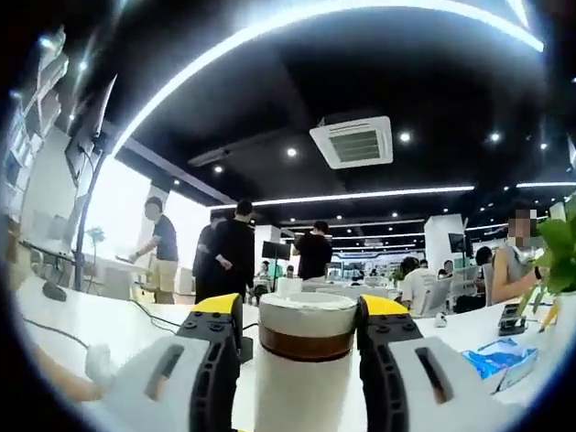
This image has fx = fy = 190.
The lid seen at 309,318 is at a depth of 0.08 m.
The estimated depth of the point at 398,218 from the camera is 5.08 m.
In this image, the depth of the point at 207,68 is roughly 1.57 m.
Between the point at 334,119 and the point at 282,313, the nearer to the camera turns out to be the point at 282,313.
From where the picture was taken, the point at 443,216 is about 4.38 m away.
